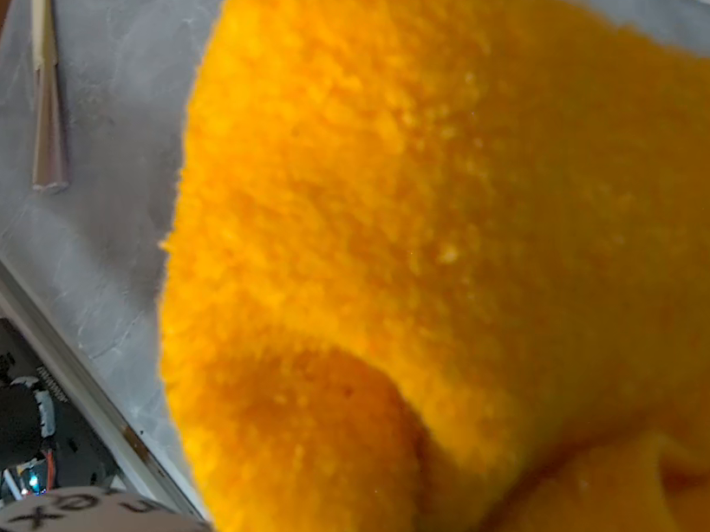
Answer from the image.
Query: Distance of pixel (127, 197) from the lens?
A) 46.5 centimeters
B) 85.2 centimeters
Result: A
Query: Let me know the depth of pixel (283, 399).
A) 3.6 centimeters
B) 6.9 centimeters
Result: B
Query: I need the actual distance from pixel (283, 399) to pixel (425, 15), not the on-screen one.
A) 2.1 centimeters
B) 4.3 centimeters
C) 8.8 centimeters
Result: B
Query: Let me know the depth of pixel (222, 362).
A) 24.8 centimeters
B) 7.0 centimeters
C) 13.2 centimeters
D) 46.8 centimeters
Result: B
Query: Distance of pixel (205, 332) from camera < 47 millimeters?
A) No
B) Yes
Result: A
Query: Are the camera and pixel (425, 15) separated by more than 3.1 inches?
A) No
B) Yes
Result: A
